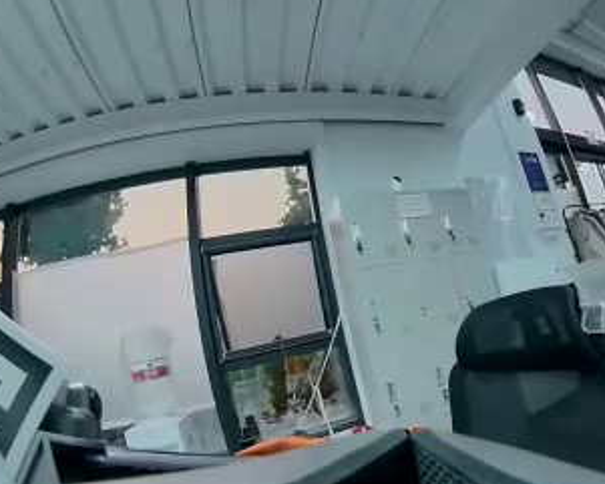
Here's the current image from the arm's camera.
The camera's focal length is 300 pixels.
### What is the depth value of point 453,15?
About 160.9 cm.

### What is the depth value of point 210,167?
About 255.7 cm.

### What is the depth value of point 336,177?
About 227.7 cm.

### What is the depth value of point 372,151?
About 234.7 cm.

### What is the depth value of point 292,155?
About 262.2 cm.

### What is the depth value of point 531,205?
About 225.2 cm.

